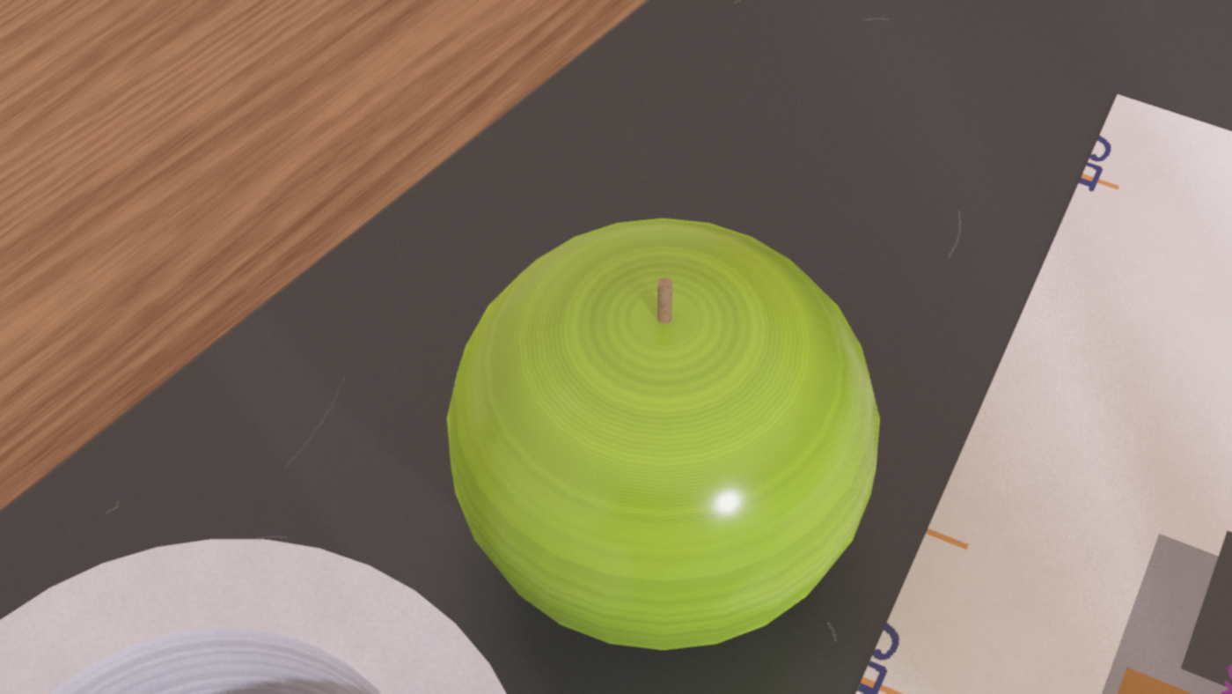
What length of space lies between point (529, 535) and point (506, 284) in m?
0.106

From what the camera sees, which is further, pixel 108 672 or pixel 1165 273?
pixel 1165 273

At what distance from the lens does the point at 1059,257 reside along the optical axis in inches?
16.79

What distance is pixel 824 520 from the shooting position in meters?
0.333

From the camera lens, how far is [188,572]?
1.085 feet

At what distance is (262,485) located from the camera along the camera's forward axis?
396 mm

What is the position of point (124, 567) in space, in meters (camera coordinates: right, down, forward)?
(-0.086, 0.038, 0.331)

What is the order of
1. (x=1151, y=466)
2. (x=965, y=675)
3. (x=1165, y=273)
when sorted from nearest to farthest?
(x=965, y=675) < (x=1151, y=466) < (x=1165, y=273)

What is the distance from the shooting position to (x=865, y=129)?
1.474 ft

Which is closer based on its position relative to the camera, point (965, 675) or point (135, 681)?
point (135, 681)

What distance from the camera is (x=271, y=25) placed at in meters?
1.730

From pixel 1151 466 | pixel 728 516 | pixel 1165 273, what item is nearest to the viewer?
pixel 728 516

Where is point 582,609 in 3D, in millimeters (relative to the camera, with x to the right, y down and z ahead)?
(-6, 46, 337)

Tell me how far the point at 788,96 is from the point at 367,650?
0.193 m

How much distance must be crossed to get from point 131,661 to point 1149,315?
228 millimetres

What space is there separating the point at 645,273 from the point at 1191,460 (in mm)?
135

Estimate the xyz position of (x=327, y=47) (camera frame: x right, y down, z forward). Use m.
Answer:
(-0.260, -0.270, 1.714)

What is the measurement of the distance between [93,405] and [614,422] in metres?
1.248

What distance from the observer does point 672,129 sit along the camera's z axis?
0.450 meters

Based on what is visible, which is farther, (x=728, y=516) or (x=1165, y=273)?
(x=1165, y=273)

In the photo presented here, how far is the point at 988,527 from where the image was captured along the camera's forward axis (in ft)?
1.272

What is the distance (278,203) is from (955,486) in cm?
127.8

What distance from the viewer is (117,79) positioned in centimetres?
169.5
